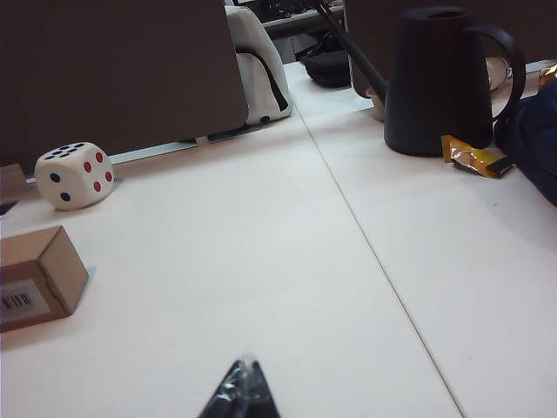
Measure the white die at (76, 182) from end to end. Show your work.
True size ≈ 10.6 cm
Edge pixels: (64, 145), (85, 207)
Size in the image = √((85 − 64)² + (207 − 145)²) = 65 px
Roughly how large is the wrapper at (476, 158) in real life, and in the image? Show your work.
True size ≈ 8.1 cm
Edge pixels: (442, 148), (510, 168)
Size in the image = √((510 − 442)² + (168 − 148)²) = 71 px
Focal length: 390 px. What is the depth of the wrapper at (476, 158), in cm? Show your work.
Distance = focal length × true size / size in the image = 390 × 8.1 / 71 = 44.5 cm
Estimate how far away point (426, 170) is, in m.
0.499
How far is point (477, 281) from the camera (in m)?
0.316
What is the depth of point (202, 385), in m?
0.279
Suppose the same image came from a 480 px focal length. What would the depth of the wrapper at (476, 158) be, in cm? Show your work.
Distance = focal length × true size / size in the image = 480 × 8.1 / 71 = 54.8 cm
